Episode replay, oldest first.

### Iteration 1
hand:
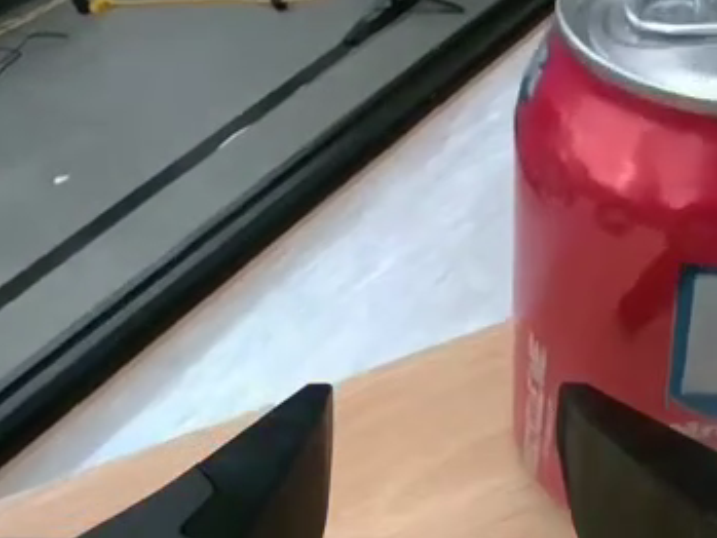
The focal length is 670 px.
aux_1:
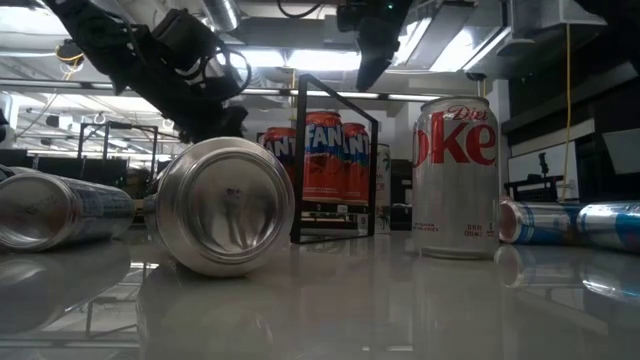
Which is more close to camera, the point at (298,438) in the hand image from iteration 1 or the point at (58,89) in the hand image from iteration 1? The point at (298,438) in the hand image from iteration 1.
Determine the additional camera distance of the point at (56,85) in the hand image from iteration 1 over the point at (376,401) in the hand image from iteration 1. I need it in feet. 7.0 feet.

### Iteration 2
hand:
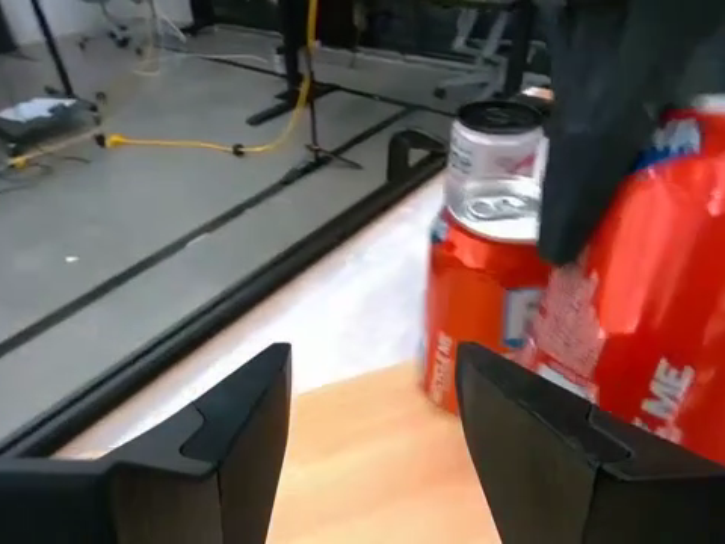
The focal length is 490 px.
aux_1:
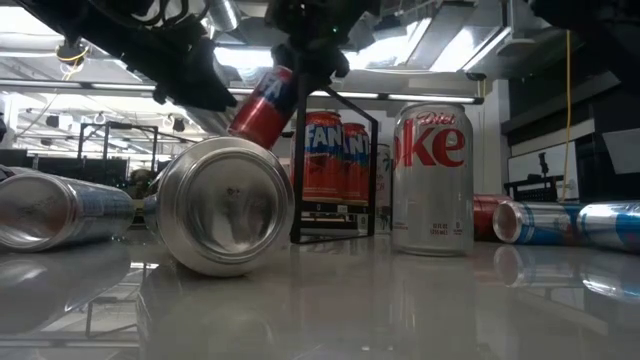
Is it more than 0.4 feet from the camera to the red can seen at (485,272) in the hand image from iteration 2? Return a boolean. True
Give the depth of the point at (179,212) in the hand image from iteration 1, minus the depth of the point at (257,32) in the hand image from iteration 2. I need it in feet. -7.4 feet.
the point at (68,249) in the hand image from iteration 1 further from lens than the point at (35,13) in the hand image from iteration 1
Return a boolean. False
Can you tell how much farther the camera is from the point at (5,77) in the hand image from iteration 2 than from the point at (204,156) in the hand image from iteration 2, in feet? 2.5 feet.
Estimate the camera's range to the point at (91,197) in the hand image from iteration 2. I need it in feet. 7.4 feet.
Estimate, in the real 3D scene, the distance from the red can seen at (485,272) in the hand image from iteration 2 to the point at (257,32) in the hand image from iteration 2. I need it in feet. 14.4 feet.
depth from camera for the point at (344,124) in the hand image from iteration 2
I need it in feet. 9.3 feet.
